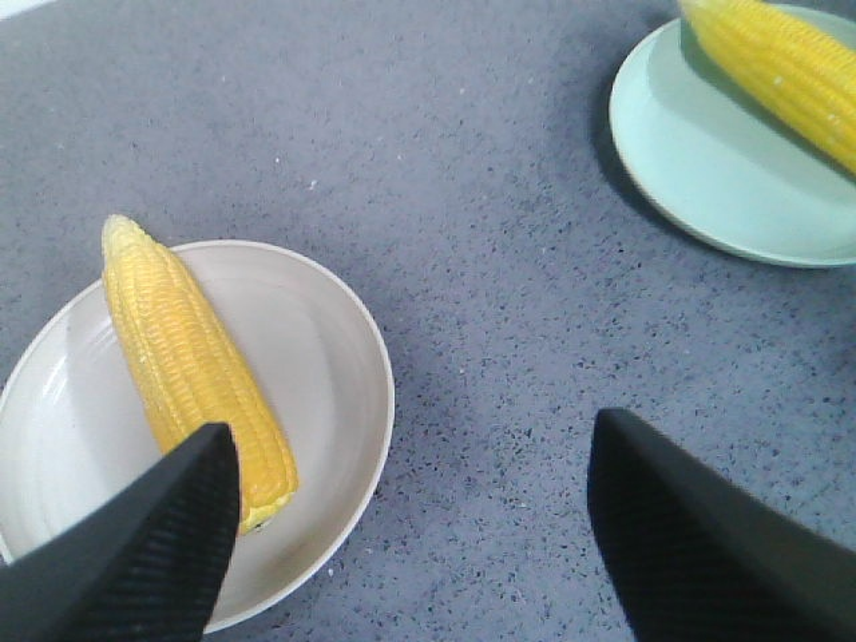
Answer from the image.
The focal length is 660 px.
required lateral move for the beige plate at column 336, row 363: Left
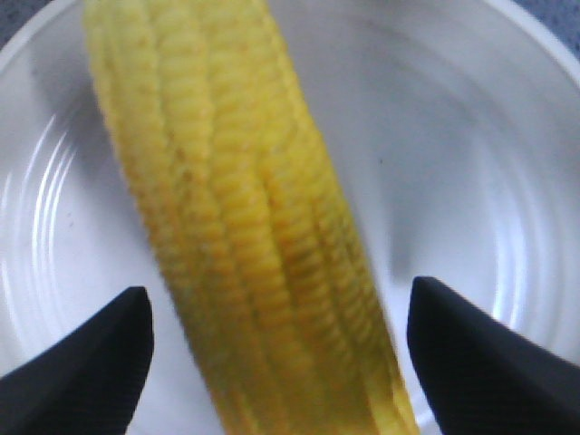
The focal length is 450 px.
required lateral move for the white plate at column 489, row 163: Right
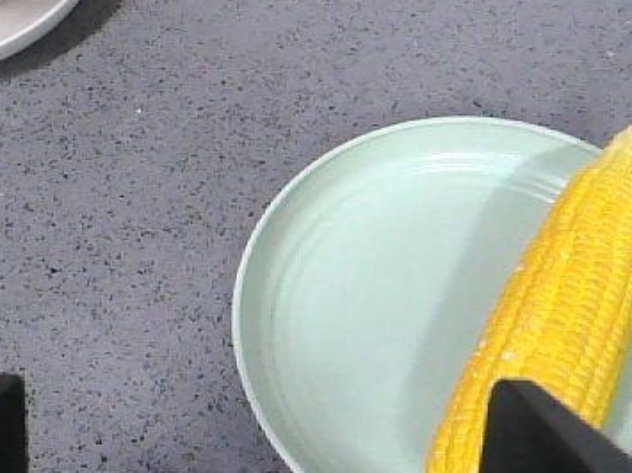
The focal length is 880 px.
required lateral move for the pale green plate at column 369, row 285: Right
